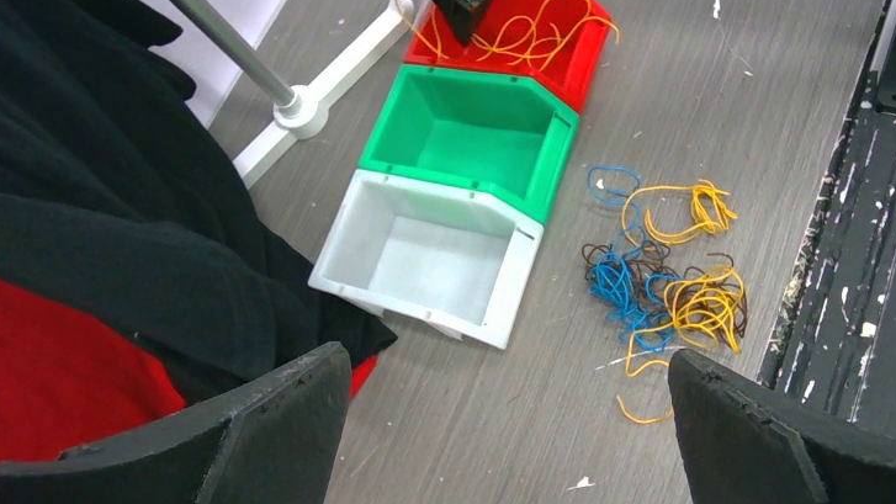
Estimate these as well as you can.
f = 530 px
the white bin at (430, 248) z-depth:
0.547 m
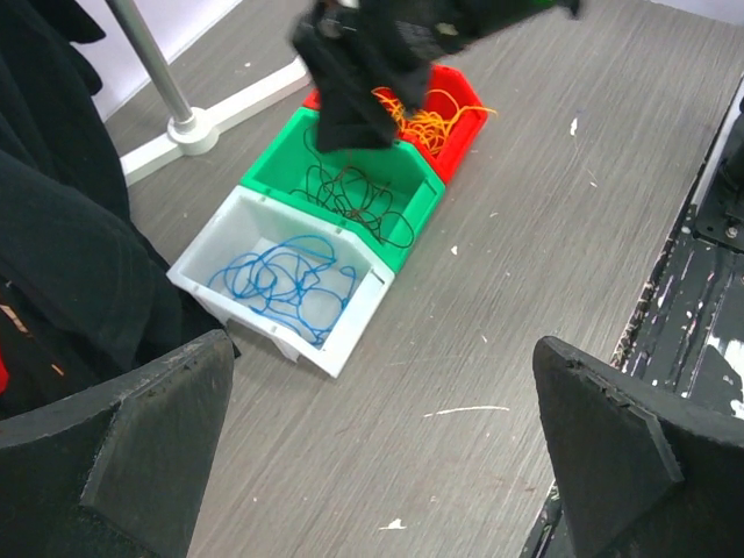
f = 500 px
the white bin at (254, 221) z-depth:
0.532 m
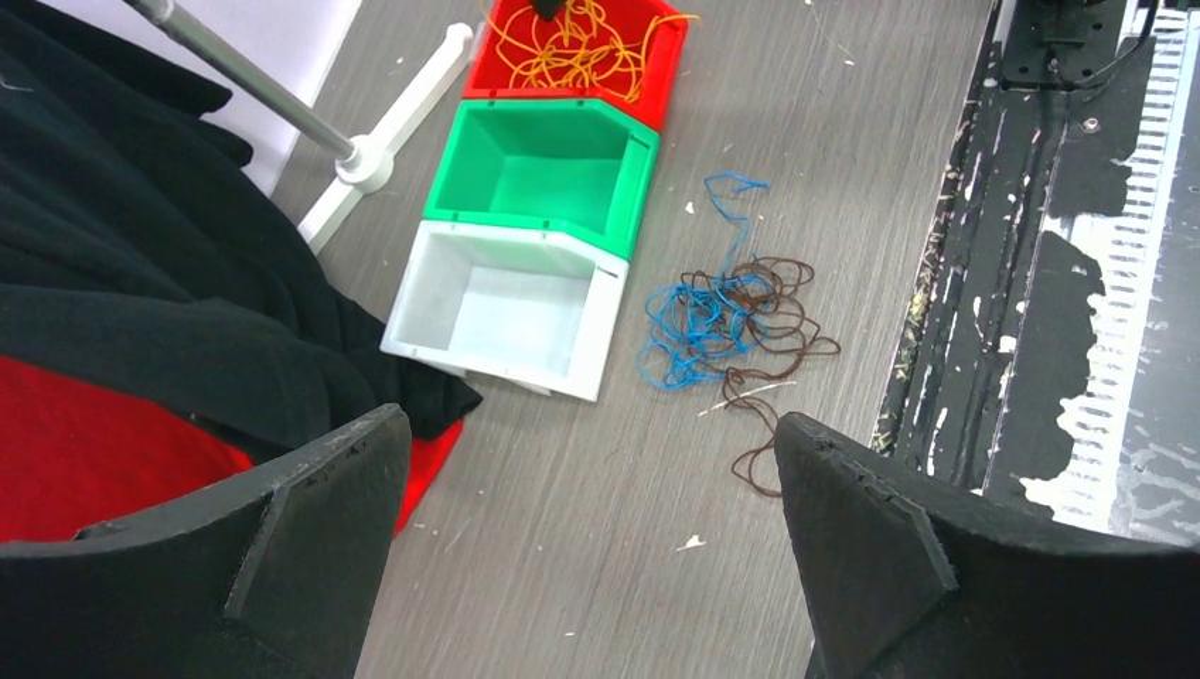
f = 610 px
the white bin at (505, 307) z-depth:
0.573 m
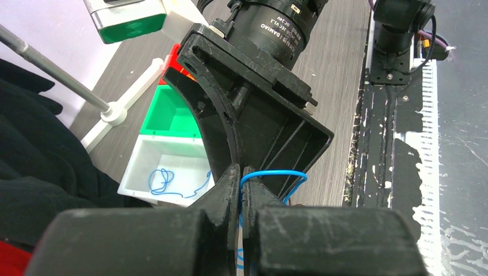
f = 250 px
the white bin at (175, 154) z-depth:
0.536 m
